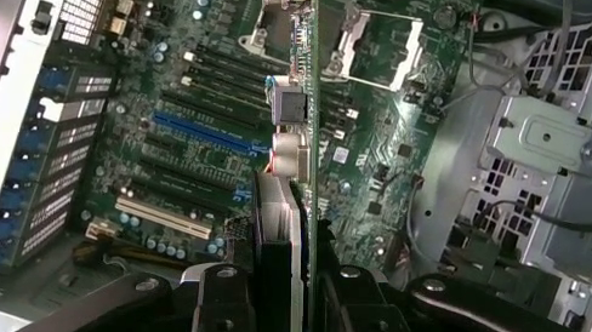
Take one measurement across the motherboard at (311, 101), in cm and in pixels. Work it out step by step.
True size ~ 29.6 cm
Edges: (111, 43), (433, 137)
Apparent size = sqrt((433 - 111)**2 + (137 - 43)**2) = 335 px
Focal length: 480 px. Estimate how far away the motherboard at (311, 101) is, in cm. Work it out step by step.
Depth = focal length * true size / apparent size = 480 * 29.6 / 335 = 42.4 cm
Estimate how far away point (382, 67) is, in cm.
42.4
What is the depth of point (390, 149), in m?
0.43
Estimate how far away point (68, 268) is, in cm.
35.8
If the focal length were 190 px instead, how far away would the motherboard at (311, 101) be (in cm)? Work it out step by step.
Depth = focal length * true size / apparent size = 190 * 29.6 / 335 = 16.8 cm
